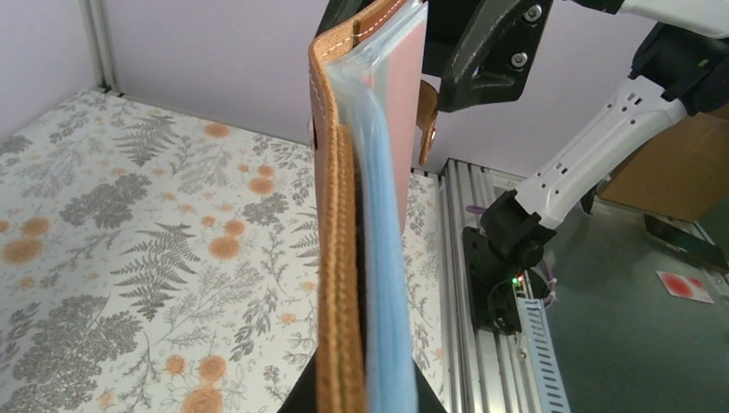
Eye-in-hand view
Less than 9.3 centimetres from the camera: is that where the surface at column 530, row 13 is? No.
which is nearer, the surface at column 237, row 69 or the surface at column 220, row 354 The surface at column 220, row 354.
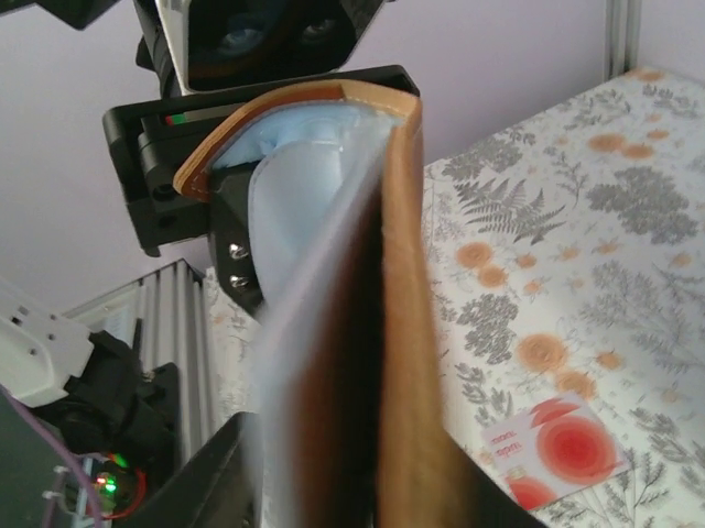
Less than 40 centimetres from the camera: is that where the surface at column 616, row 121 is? No.
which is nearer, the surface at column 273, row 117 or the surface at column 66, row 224 The surface at column 273, row 117.
